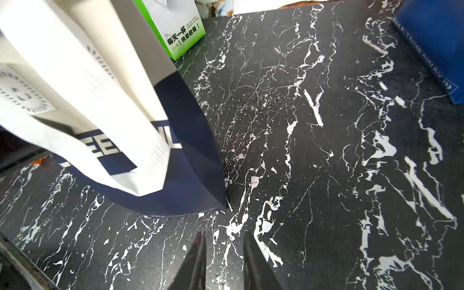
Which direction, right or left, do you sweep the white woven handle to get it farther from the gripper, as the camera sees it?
left

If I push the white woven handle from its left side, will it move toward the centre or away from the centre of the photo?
toward the centre

